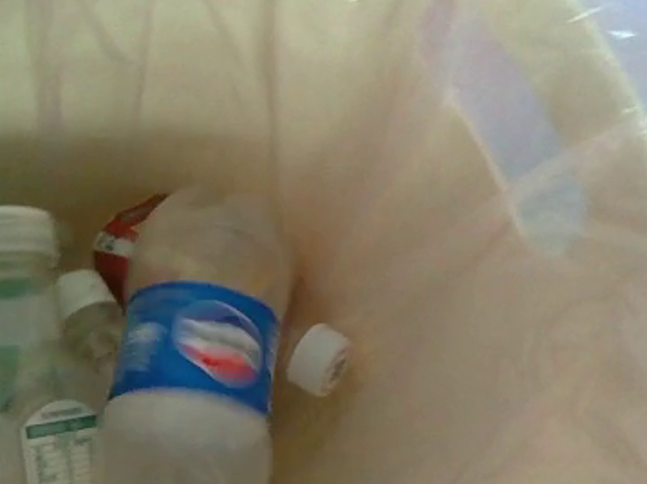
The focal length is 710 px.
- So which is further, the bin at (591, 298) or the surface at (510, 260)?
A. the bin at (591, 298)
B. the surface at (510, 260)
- B
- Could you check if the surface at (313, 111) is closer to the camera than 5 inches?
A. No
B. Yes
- A
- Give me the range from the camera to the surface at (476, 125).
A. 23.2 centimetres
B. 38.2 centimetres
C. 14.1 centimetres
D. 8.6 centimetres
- A
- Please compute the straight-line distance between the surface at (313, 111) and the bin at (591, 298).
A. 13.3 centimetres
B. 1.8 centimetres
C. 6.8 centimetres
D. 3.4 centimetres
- A
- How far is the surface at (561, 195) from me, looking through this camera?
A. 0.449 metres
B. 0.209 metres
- B
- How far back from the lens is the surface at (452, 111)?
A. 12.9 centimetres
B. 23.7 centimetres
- B
